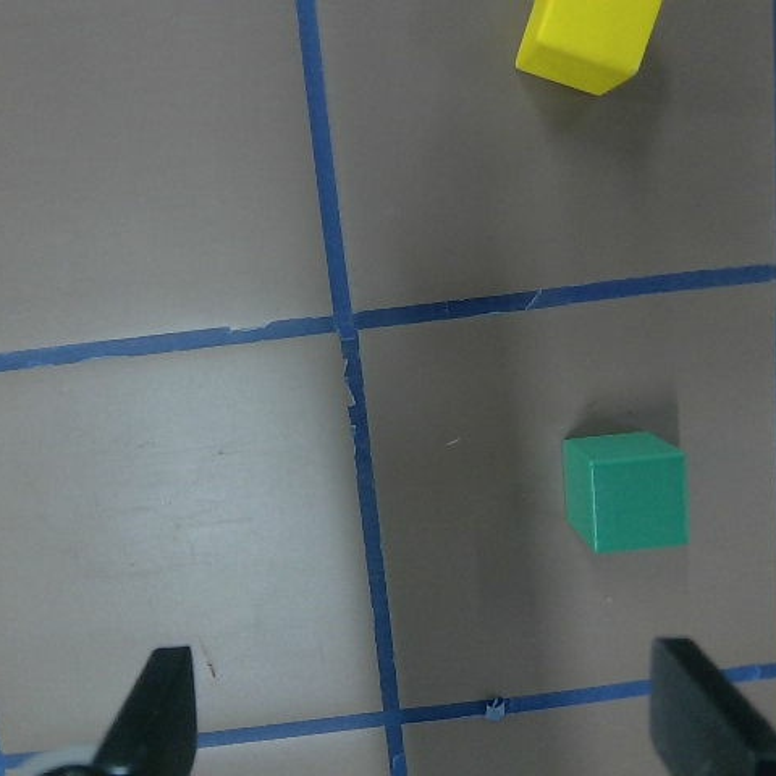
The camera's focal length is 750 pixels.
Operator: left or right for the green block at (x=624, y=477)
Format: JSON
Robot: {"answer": "right"}
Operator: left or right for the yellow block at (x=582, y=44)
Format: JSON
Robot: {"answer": "right"}
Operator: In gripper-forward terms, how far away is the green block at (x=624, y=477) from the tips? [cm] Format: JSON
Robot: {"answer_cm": 21.7}
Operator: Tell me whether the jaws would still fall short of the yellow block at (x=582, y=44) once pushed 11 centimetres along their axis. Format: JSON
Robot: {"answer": true}
